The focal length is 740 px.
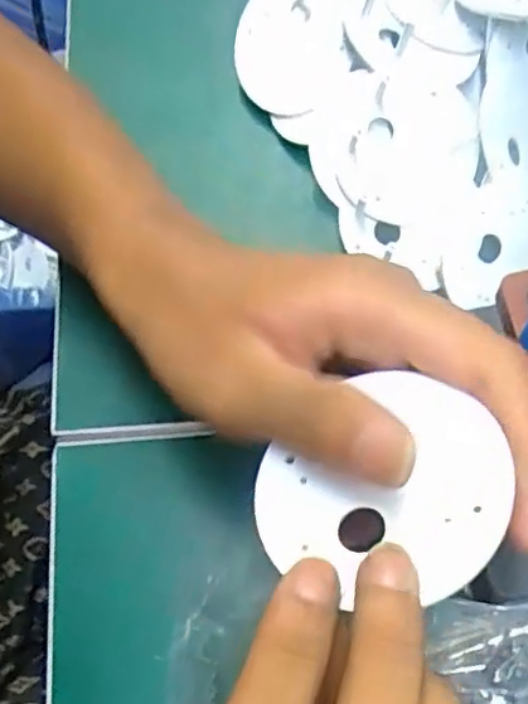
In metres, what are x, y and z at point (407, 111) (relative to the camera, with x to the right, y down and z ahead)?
(0.063, -0.100, 0.332)

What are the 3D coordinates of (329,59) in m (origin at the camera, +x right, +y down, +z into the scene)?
(0.031, -0.127, 0.354)

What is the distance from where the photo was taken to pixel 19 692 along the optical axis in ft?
1.356

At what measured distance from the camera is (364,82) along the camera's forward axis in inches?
13.16

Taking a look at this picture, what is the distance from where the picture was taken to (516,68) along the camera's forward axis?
34.0cm

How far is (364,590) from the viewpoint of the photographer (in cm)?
15.1

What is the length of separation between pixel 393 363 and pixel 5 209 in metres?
0.219

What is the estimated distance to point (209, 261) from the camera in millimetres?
234

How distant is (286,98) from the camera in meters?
0.363

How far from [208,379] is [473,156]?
179 millimetres

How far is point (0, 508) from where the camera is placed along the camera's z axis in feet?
1.336

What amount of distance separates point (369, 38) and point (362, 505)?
243 millimetres

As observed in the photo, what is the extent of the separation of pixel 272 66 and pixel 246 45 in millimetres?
17

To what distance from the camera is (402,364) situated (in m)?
0.191

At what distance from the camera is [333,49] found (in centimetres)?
35.3

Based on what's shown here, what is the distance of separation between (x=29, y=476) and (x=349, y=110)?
0.245m

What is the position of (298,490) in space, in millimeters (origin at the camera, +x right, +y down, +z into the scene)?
(9, 36, 185)
